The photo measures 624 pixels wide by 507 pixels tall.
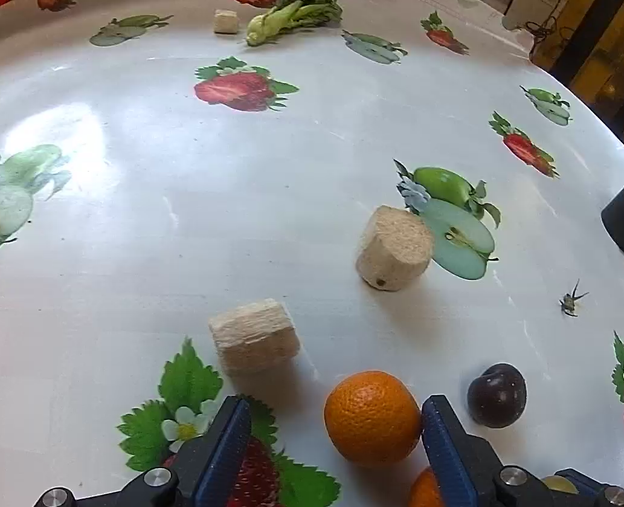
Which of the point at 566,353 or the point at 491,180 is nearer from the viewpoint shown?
the point at 566,353

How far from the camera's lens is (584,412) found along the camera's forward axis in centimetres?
15.2

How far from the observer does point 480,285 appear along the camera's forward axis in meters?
0.186

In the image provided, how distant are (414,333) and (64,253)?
167 millimetres

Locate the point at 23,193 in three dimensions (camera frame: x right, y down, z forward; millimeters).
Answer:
(-163, -41, 162)

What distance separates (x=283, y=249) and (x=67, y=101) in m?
0.209

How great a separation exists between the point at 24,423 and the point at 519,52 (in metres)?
0.754

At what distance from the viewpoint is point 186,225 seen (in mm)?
169

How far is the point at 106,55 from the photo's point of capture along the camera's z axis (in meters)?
0.266

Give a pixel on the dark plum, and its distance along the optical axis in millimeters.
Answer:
(496,394), 128 millimeters

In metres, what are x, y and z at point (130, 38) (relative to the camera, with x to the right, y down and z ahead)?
(-0.178, -0.218, 0.292)

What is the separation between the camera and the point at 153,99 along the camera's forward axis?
22.8 cm

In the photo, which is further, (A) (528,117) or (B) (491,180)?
(A) (528,117)

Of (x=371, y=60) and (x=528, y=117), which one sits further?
(x=528, y=117)

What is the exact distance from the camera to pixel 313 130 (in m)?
0.235

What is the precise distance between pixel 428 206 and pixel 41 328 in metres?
0.211

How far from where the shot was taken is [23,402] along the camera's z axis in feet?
0.343

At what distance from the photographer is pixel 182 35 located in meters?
0.305
